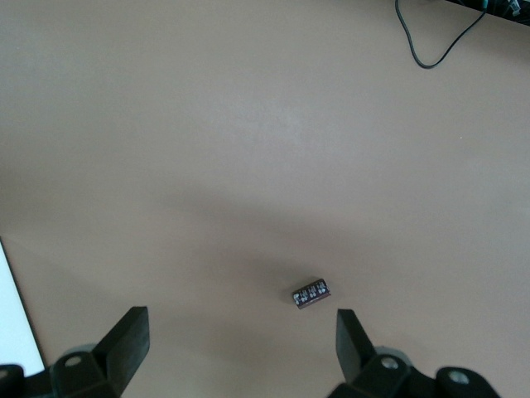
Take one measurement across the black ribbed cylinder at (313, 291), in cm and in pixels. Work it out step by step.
Actual size: about 6.2 cm
Edges: (294, 301), (327, 286)
Apparent size = sqrt((327 - 294)^2 + (301 - 286)^2) = 36 px
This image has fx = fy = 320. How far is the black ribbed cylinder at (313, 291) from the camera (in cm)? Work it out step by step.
Distance = focal length * actual size / apparent size = 320 * 6.2 / 36 = 55.1 cm
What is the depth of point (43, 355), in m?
0.61
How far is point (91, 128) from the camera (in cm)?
55.5
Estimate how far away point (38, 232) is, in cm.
57.9
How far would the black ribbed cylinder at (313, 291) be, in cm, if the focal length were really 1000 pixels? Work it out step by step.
Distance = focal length * actual size / apparent size = 1000 * 6.2 / 36 = 172.2 cm
